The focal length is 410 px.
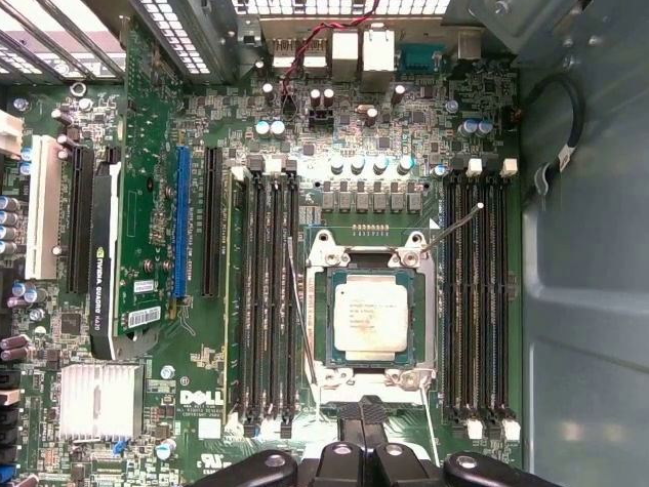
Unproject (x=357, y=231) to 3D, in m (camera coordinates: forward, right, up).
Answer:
(0.245, 0.020, 0.007)

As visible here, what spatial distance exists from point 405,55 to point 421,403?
0.201m

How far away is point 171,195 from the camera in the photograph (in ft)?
0.744

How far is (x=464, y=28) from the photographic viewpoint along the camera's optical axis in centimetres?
22.2

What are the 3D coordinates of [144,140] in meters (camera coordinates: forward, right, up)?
(0.195, -0.087, 0.049)

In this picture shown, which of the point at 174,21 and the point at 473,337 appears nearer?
the point at 174,21

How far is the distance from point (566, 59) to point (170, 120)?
0.207m

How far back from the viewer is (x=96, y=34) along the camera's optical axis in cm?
20.3

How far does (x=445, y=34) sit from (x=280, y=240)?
0.150m

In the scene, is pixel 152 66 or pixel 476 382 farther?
pixel 476 382

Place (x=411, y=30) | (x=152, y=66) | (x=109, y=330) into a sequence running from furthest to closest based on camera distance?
1. (x=411, y=30)
2. (x=152, y=66)
3. (x=109, y=330)

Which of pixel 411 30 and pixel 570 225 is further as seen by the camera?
pixel 411 30

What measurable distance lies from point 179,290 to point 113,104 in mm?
126

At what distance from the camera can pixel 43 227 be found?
23.5 cm

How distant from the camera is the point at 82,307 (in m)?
0.244

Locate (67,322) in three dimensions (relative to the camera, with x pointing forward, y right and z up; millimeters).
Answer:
(243, -156, -48)

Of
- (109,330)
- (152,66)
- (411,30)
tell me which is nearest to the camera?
(109,330)

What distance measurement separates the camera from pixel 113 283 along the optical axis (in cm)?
17.5

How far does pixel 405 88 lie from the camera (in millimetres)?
251

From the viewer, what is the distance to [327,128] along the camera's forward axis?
0.250 meters

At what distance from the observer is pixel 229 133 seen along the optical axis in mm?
251

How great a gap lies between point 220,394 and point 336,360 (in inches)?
2.86

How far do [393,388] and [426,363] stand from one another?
0.98 inches
